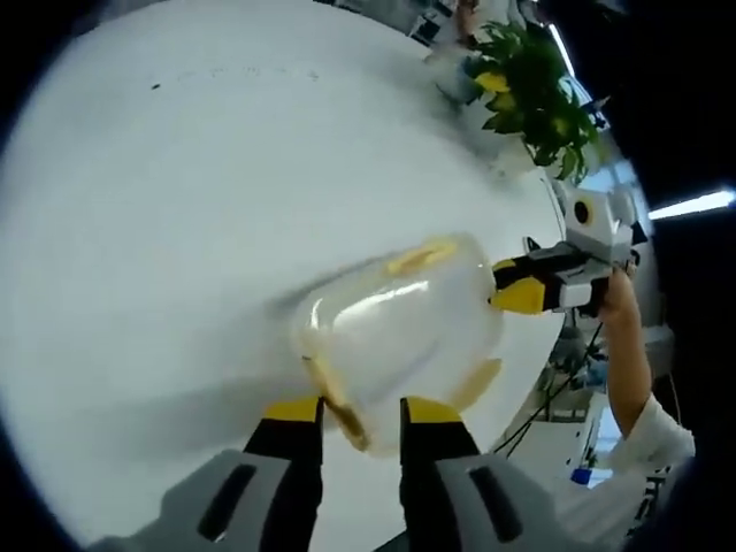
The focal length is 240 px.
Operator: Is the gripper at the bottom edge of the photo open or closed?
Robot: It is open.
Operator: distance from point (x=250, y=290) to the yellow latch located at (x=334, y=397) in cm? Answer in JSON.
Robot: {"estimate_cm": 9.7}
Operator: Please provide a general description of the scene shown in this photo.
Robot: A wide-angle view shows a translucent container with yellowish clips on a white table, with a gripper's dark and yellow fingertips in the foreground. On the right, a person's arm holds a second gripper device against the container. A leafy green plant and bright lights appear in the background.
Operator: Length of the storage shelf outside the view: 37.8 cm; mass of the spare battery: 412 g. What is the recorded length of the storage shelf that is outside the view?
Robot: The recorded length of the storage shelf is 37.8 cm.
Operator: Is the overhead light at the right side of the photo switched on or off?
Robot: The light at the right side is switched on.
